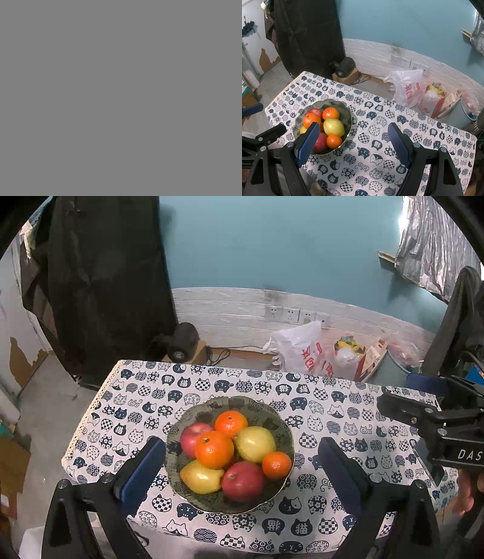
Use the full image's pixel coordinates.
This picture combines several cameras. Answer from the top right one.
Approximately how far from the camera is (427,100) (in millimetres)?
615

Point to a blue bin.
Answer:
(464, 113)

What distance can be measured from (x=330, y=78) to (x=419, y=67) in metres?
0.836

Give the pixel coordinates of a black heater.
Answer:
(345,67)

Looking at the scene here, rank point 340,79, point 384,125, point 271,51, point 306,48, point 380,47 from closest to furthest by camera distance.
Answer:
1. point 384,125
2. point 306,48
3. point 380,47
4. point 340,79
5. point 271,51

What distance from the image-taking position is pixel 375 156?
304 millimetres

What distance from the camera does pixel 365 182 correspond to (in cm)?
24.7

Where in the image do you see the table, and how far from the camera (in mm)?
(433, 136), 323 mm

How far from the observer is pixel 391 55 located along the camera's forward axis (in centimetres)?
79.9

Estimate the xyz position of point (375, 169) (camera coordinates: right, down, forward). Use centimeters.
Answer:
(4.5, 23.2, 27.8)

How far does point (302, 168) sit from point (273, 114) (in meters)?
0.365

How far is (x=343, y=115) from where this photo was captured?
16.49 inches

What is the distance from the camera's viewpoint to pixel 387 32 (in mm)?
665

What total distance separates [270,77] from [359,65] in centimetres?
186.7

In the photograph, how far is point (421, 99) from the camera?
0.744 m

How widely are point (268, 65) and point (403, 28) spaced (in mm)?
2729

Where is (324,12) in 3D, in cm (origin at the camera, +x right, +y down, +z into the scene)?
(-28.9, -69.3, 57.2)

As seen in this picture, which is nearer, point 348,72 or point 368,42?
point 368,42

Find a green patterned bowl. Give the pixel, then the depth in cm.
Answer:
(347, 113), 39.2 cm

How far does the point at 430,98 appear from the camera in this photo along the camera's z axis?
0.594 m

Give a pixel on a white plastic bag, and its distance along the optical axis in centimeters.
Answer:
(407, 87), 72.8 centimeters

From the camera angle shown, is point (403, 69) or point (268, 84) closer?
point (403, 69)
